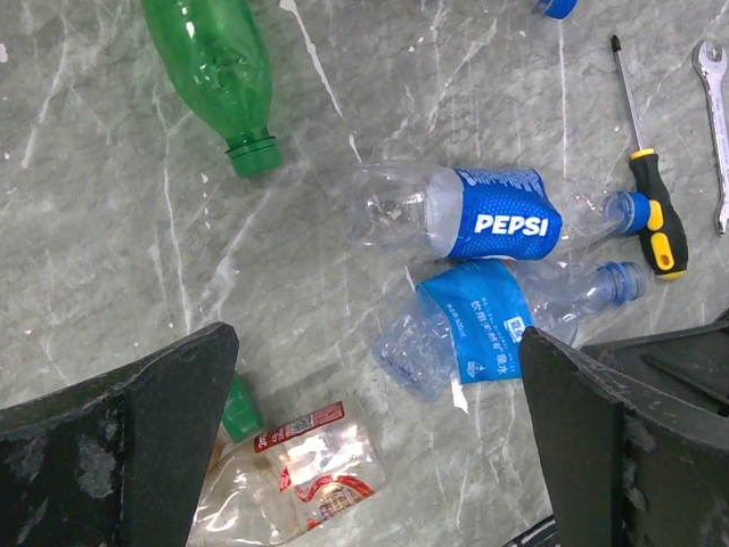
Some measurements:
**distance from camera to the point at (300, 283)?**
Approximately 13.1in.

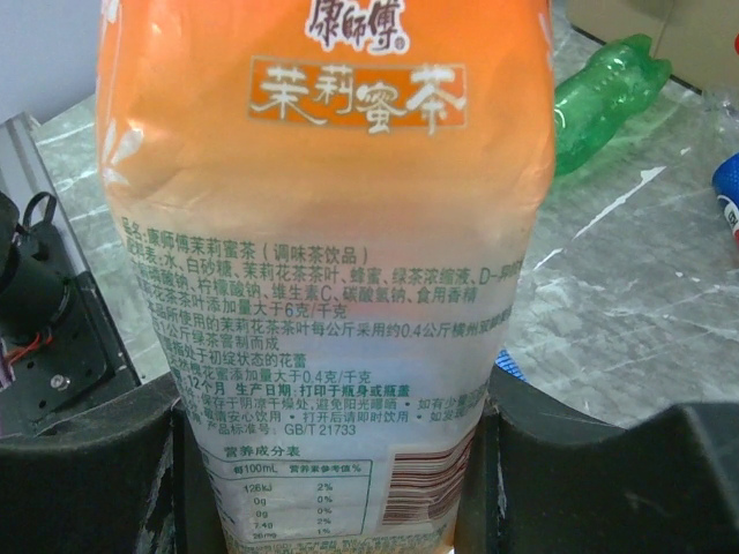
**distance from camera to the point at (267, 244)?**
Approximately 2.4in.

